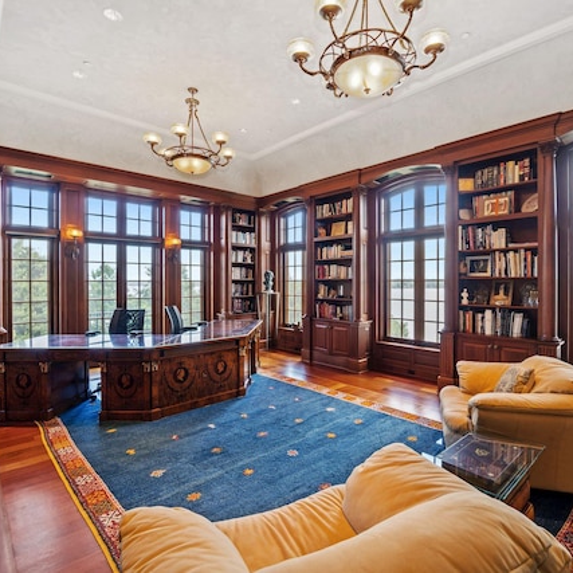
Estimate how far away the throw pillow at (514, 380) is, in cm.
297.3
